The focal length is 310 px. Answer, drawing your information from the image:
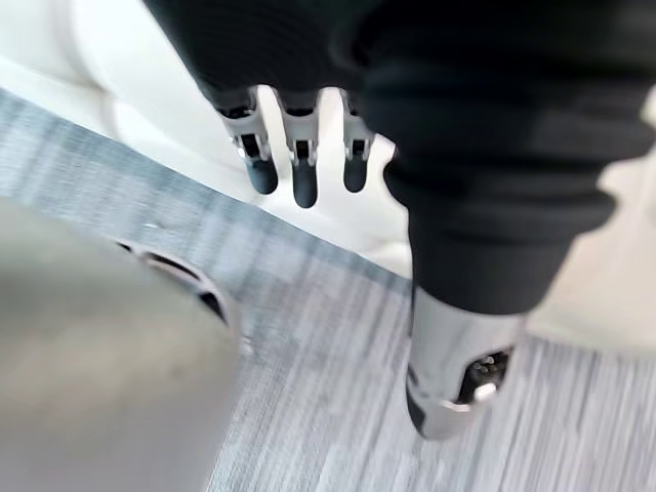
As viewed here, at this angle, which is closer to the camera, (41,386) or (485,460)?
(41,386)

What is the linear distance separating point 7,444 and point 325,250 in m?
0.577

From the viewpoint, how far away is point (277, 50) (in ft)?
0.207

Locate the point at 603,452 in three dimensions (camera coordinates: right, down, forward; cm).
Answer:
(90.3, 67.3, 103.3)

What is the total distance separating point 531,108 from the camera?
0.048 metres

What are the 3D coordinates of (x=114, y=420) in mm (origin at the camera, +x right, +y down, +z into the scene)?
(-119, 90, 167)

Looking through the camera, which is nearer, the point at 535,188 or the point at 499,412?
the point at 535,188

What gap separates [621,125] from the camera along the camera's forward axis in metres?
0.049

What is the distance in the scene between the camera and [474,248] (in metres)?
0.060

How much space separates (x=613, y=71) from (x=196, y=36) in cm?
7.4

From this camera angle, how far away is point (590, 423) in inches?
39.72

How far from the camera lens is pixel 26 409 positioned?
13.3cm

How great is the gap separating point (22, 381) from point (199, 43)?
162mm

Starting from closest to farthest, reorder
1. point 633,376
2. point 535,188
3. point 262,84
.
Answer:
point 535,188
point 262,84
point 633,376

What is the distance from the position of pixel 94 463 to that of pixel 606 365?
1.393 meters

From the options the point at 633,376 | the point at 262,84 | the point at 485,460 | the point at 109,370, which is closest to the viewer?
the point at 262,84

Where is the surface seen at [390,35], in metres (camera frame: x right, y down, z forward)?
(0.009, -0.036, 0.051)

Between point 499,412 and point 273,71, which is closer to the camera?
point 273,71

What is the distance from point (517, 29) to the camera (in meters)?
0.043

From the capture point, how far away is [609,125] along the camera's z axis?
0.049 m

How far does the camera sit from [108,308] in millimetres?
179

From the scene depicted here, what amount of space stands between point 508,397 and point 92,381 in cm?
100.9

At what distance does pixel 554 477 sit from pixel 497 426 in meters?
0.304
